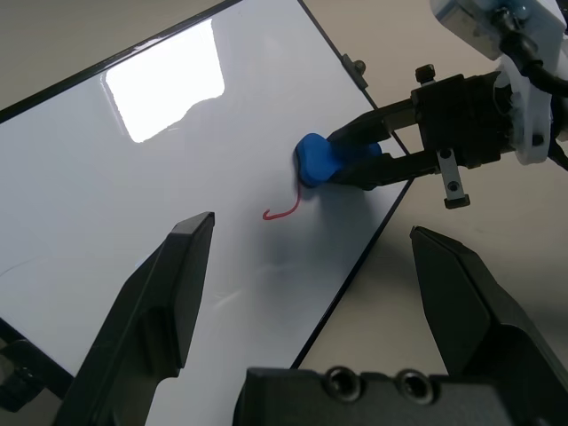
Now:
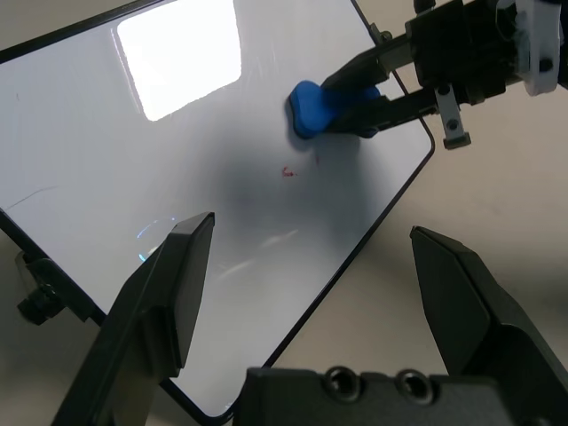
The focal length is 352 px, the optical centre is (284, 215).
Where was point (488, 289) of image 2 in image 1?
on the gripper
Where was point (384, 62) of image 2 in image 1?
moved
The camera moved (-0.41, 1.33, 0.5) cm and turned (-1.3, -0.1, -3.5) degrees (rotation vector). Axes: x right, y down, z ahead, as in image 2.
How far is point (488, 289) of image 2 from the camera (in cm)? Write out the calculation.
Same point in image 1: it moves with the camera, so can't triangulate
Depth by eye ≈ 8.4 cm
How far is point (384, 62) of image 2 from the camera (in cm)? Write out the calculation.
Same point in image 1: it moved, so can't triangulate
Depth by eye ≈ 22.3 cm
